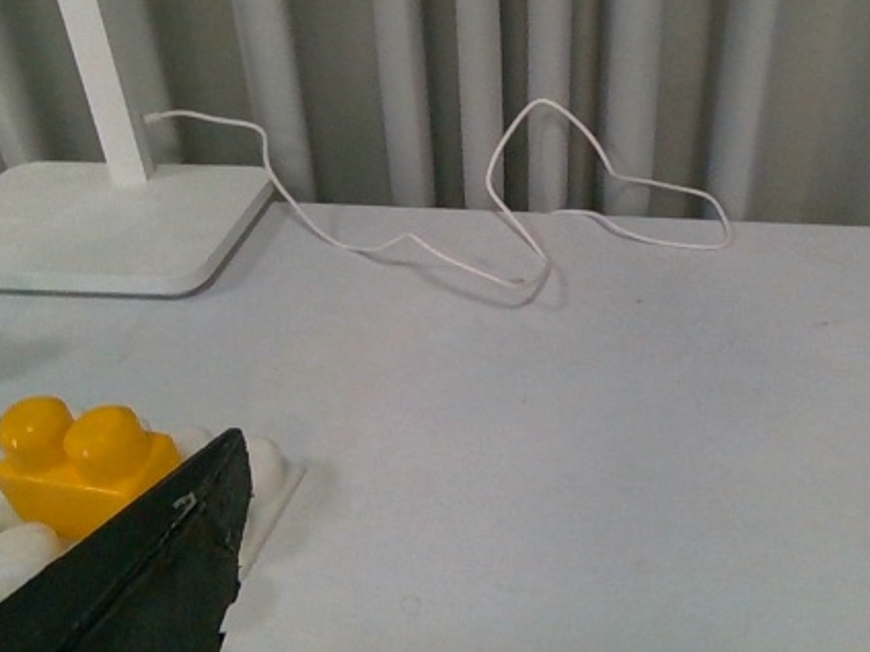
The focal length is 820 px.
If the end effector should aim straight at the yellow block at column 64, row 474, what in-plane move is needed (m)? No need to be exact.
0.17 m left; 0.15 m down

Estimate the camera's range to the yellow block at column 64, row 474. Use m. No need to be exact.
0.30 m

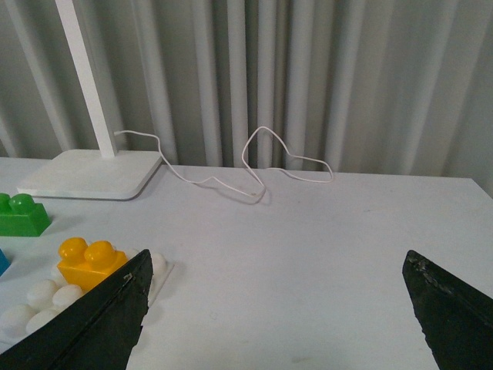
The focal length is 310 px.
If the end effector should aim straight at the yellow block at column 85, row 266, what in-plane move is needed (m)? No need to be exact.
0.17 m left; 0.15 m down

Estimate the camera's range to the yellow block at column 85, row 266. Use m. No need to be exact.
0.30 m

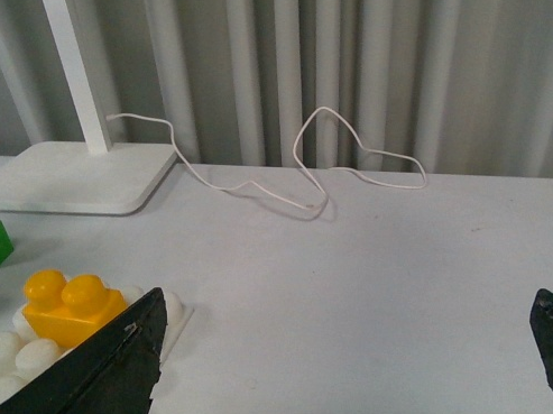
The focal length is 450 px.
If the end effector should aim straight at the yellow block at column 64, row 312, what in-plane move is needed (m)? No need to be exact.
0.17 m left; 0.14 m down

Estimate the camera's range to the yellow block at column 64, row 312. Use m. No need to be exact.
0.30 m

